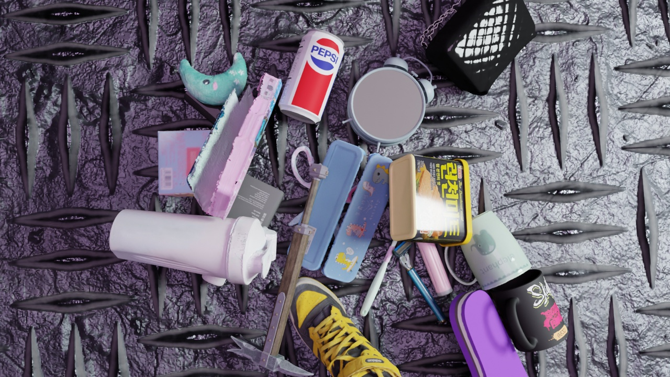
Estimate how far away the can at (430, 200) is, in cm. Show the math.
Edge pixels: (430, 157), (430, 243)
Physical size across the line of sight ~ 12.9 cm
Apparent size = 243 - 157 = 86 px
Focal length ~ 480 px
Depth = focal length * physical size / apparent size = 480 * 12.9 / 86 = 72.0 cm
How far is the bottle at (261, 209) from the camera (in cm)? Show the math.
Edge pixels: (255, 178), (221, 285)
Physical size across the line of sight ~ 17.5 cm
Apparent size = sqrt((255 - 221)**2 + (285 - 178)**2) = 112 px
Depth = focal length * physical size / apparent size = 480 * 17.5 / 112 = 75.0 cm
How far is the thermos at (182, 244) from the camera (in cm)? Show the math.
Edge pixels: (109, 243), (276, 254)
Physical size across the line of sight ~ 23.6 cm
Apparent size = sqrt((276 - 109)**2 + (254 - 243)**2) = 167 px
Depth = focal length * physical size / apparent size = 480 * 23.6 / 167 = 67.8 cm
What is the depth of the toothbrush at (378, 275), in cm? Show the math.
Edge pixels: (396, 241), (361, 316)
Physical size across the line of sight ~ 13.2 cm
Apparent size = sqrt((396 - 361)**2 + (316 - 241)**2) = 83 px
Depth = focal length * physical size / apparent size = 480 * 13.2 / 83 = 76.3 cm
